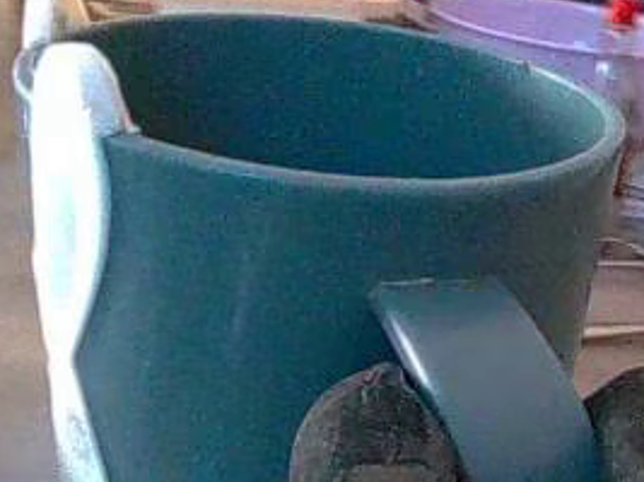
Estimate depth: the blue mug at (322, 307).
4.1 in from the camera.
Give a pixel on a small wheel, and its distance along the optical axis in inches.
There isn't a small wheel in this view.
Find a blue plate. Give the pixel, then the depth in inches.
This image doesn't seem to have a blue plate in it.
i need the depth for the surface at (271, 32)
It's roughly 6.9 in from the lens.
